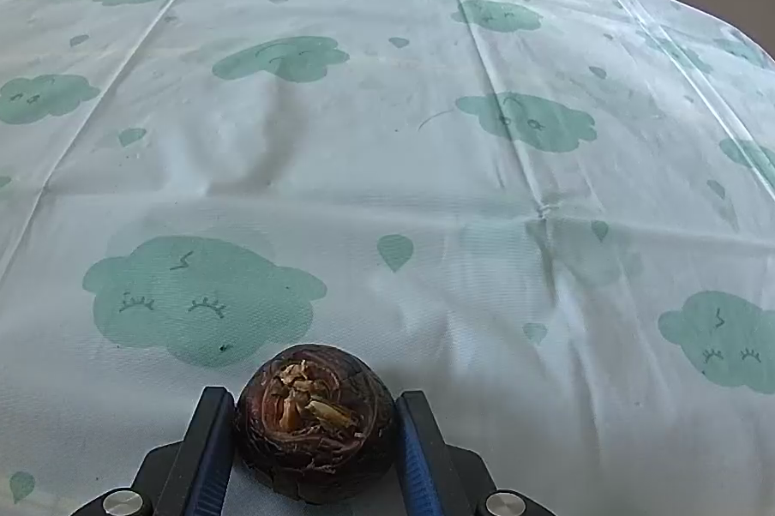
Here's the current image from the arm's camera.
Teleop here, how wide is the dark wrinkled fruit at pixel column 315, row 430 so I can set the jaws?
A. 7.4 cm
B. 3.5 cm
B. 3.5 cm
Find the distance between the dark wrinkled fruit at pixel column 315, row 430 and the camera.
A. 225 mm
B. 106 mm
B. 106 mm
